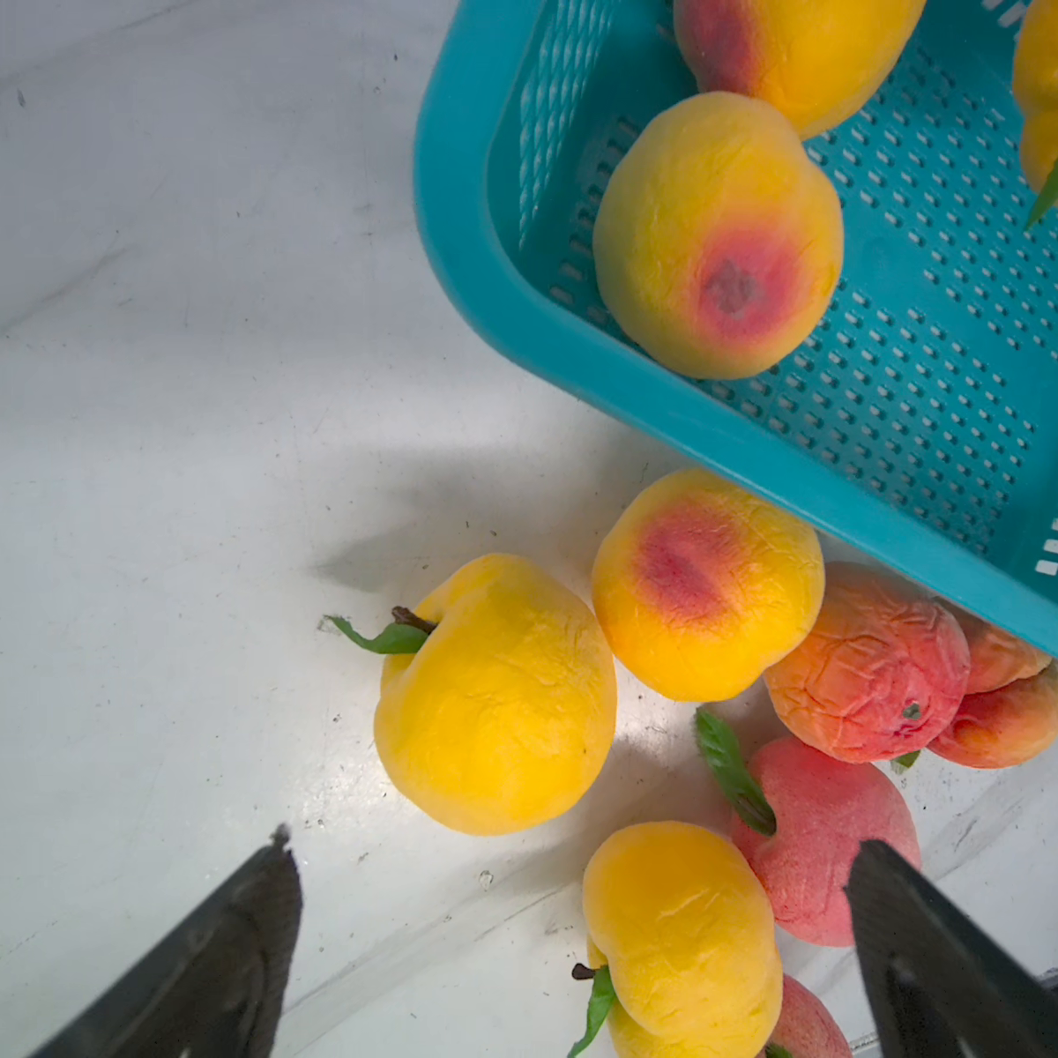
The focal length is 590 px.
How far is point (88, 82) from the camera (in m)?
0.172
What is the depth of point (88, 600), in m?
0.188
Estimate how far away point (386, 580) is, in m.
0.216
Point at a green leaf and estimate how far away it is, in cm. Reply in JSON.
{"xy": [718, 743], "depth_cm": 25.7}
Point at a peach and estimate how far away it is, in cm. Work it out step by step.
Location: (718, 240)
Edge pixels: (640, 135), (792, 348)
Apparent size = sqrt((792 - 640)**2 + (348 - 135)**2) = 262 px
True size ~ 7.2 cm
Distance = focal length * true size / apparent size = 590 * 7.2 / 262 = 16.2 cm
